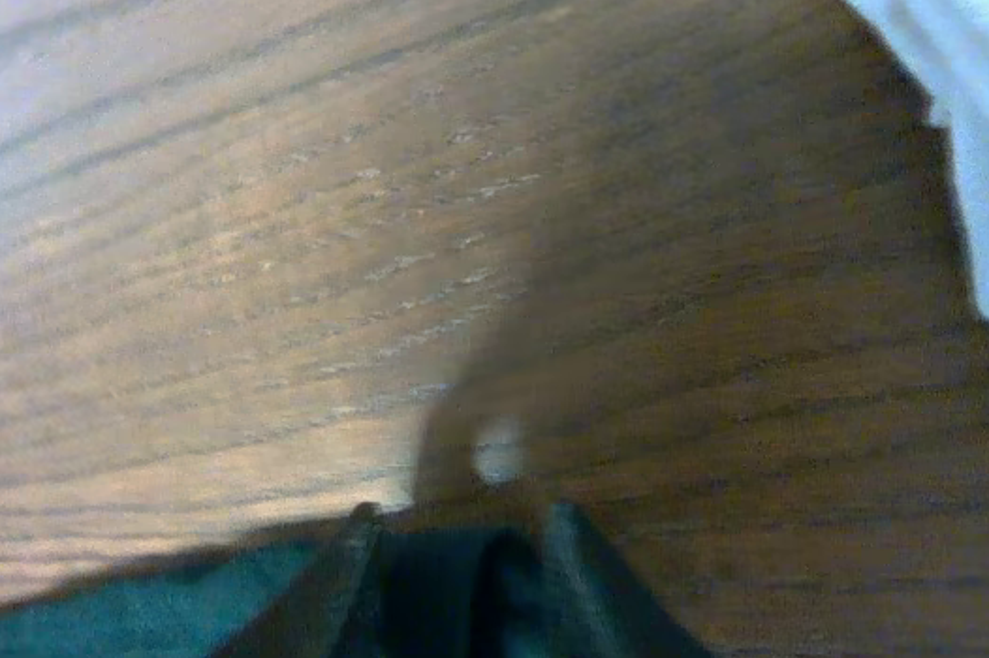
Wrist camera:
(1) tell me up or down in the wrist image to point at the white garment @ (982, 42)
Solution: up
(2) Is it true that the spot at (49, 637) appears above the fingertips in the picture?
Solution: no
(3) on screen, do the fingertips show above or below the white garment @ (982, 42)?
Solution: below
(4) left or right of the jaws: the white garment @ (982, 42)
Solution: right
